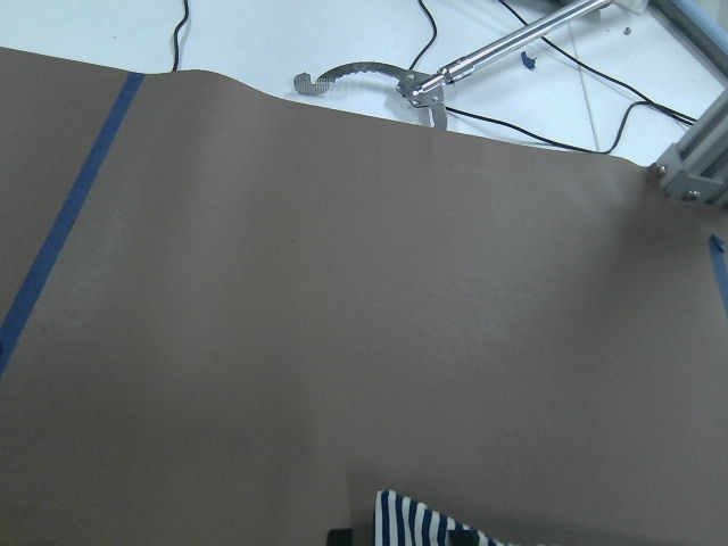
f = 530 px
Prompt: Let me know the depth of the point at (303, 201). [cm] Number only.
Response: 32

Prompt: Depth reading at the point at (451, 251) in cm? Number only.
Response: 32

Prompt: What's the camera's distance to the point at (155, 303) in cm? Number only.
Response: 27

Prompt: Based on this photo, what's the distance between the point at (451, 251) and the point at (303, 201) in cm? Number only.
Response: 9

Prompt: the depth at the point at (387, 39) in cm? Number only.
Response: 60

